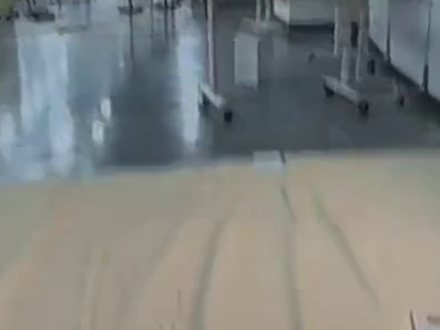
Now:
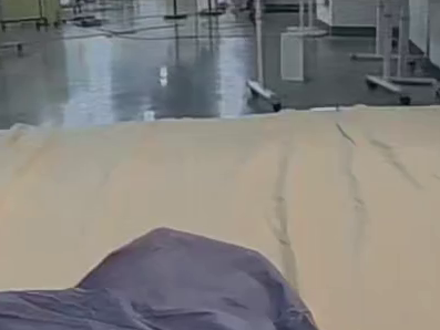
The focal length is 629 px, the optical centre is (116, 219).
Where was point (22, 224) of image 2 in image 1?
out of view
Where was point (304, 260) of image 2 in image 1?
out of view
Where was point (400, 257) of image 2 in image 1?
out of view
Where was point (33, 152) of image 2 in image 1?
out of view
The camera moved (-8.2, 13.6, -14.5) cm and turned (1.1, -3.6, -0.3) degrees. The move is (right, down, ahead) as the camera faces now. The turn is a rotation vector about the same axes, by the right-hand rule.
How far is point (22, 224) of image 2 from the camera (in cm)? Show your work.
In image 1: out of view, so can't triangulate
Estimated depth ~ 75.7 cm
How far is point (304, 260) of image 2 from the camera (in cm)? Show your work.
In image 1: out of view, so can't triangulate
Estimated depth ~ 61.3 cm
